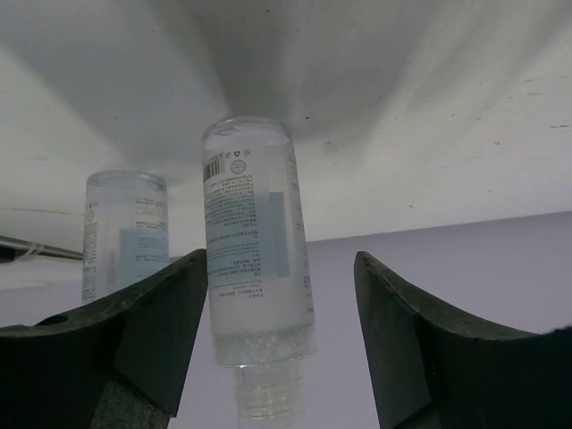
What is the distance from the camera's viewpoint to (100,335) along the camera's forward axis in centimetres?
6.7

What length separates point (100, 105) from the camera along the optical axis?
0.396 feet

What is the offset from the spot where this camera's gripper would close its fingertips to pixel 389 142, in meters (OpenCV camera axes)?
(0.054, -0.054, 0.028)

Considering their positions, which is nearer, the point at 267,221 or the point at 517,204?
the point at 267,221

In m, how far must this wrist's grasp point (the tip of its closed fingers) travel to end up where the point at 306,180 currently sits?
0.082

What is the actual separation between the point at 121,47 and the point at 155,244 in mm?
106

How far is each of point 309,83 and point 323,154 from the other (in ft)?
0.208

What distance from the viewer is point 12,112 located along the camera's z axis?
0.118 m

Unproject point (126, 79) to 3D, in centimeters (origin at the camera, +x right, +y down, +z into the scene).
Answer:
(-5.2, -4.1, 10.9)

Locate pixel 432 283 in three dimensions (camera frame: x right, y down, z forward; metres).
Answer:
(0.183, 0.095, 0.462)

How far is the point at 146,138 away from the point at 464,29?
123 mm

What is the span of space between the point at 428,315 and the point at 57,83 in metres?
0.124

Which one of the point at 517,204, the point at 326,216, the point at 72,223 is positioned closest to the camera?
the point at 72,223

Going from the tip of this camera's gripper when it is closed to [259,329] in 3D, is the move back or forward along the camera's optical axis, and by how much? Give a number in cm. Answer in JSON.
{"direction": "back", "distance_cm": 3.3}

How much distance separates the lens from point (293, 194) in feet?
0.443

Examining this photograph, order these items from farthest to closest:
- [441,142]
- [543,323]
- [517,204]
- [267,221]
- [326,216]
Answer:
[543,323]
[517,204]
[326,216]
[441,142]
[267,221]

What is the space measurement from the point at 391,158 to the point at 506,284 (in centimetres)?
36.6

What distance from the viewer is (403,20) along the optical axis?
0.097 meters

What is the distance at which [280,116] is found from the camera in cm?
14.1

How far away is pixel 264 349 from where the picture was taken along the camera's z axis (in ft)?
0.376

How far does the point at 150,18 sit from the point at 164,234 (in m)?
0.123

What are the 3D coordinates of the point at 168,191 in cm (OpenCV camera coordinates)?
(-7.6, -1.2, 21.1)

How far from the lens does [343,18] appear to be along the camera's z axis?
0.094m

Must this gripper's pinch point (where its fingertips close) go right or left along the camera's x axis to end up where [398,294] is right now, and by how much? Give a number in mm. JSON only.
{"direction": "right", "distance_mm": 34}

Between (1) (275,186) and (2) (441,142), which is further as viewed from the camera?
(2) (441,142)

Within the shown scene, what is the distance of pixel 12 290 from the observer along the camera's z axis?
1.626 ft

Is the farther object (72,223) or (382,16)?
(72,223)
